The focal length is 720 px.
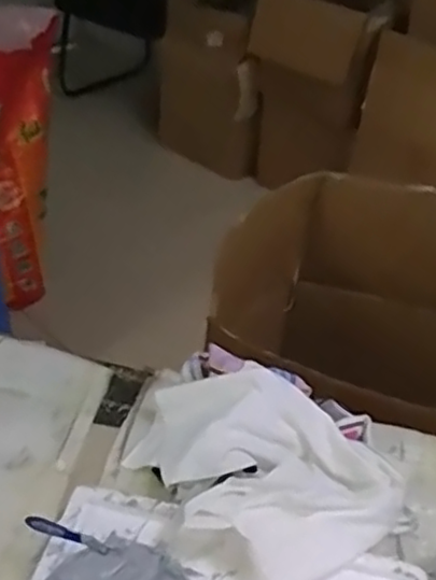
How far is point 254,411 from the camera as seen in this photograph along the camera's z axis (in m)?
0.539

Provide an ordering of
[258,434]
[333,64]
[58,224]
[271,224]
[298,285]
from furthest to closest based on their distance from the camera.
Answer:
[333,64], [58,224], [298,285], [271,224], [258,434]

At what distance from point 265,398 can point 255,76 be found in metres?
1.808

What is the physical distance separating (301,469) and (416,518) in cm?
9.5

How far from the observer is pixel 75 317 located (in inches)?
72.02

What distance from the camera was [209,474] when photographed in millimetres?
510

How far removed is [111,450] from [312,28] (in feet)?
6.067

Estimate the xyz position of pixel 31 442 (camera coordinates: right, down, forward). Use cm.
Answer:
(-14.7, 12.1, 56.6)

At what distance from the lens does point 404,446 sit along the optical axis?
2.026 feet

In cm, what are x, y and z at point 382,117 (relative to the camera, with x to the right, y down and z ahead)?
(43.4, -45.2, 193.7)

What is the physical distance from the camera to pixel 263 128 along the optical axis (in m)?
2.310

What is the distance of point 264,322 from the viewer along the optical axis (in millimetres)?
1171

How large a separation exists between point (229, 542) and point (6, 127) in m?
1.512

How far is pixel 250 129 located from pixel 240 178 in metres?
0.183

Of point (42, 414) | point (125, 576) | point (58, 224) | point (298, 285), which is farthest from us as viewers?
point (58, 224)

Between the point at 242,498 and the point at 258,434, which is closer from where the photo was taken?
the point at 242,498

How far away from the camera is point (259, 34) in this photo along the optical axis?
2.160 meters

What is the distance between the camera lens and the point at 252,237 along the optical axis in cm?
100.7

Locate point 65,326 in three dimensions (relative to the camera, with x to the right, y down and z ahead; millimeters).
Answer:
(-385, 93, 1829)

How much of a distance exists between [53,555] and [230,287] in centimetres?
59.8

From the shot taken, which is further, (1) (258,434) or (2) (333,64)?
(2) (333,64)

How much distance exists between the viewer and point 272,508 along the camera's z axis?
19.07 inches
